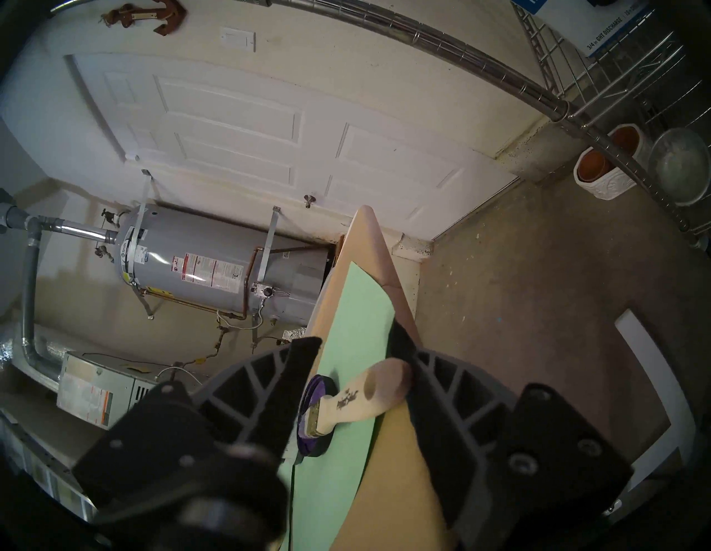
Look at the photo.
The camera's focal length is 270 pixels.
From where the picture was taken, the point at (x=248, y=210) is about 1816 millimetres away.
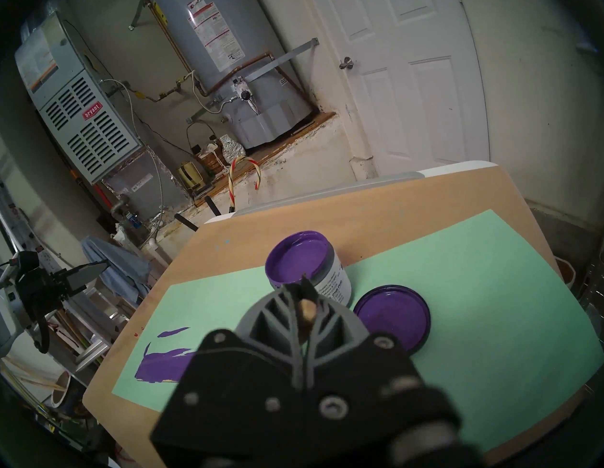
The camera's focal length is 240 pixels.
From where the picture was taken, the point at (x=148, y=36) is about 1385 millimetres away.
